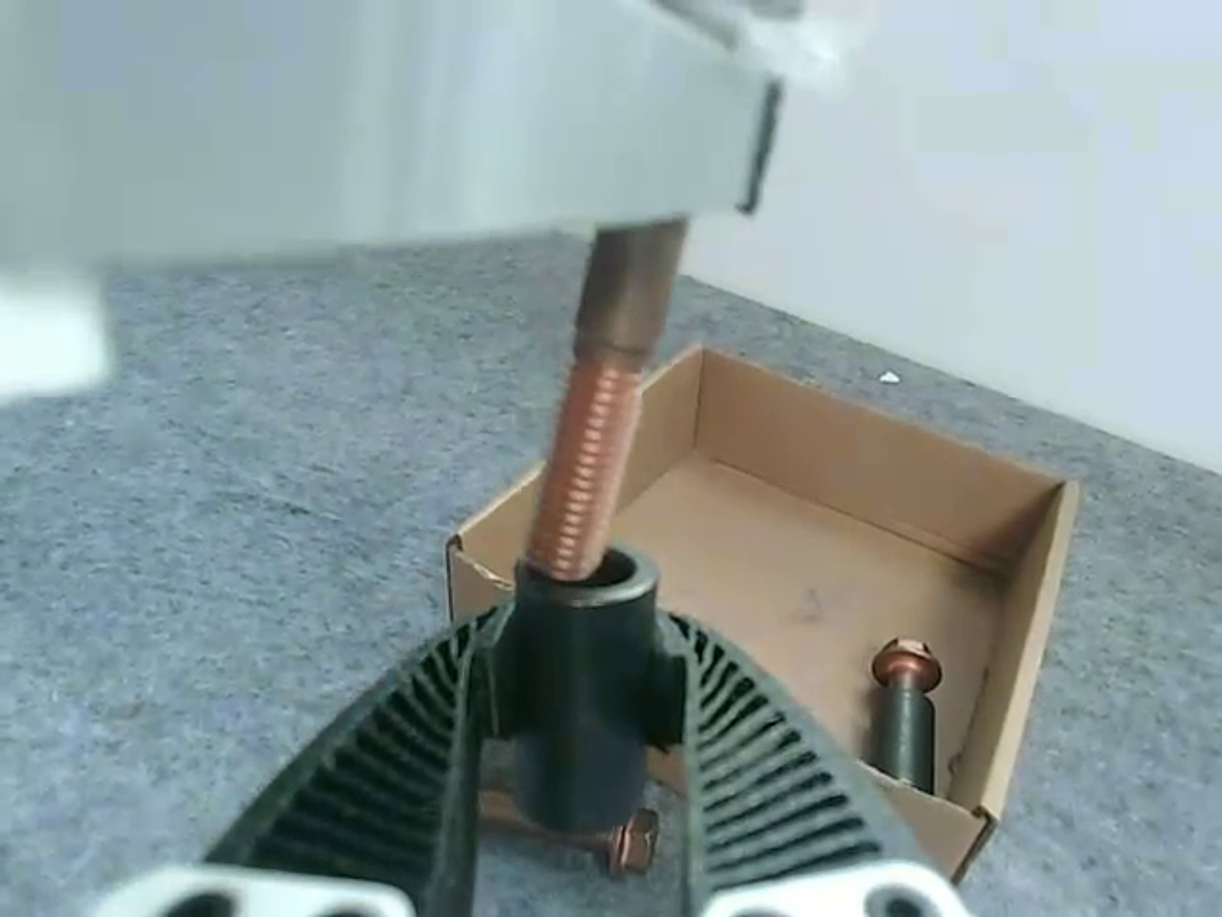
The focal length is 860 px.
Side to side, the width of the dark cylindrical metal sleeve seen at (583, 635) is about 0.017 m.
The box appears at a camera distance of 0.347 m.
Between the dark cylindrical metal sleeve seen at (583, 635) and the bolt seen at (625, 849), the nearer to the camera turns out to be the dark cylindrical metal sleeve.
